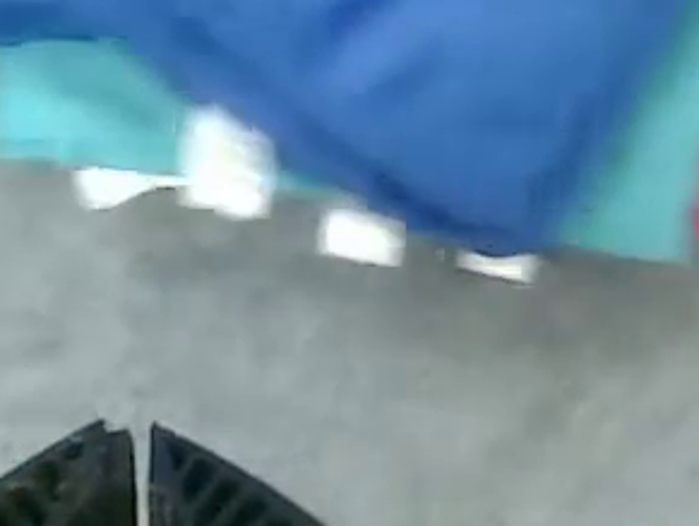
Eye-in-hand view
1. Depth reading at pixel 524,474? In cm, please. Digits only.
29.1
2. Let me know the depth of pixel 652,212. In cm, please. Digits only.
22.9
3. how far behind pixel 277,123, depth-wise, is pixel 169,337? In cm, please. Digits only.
6.9
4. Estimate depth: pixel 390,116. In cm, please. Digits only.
19.2
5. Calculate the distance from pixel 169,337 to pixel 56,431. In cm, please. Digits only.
3.5
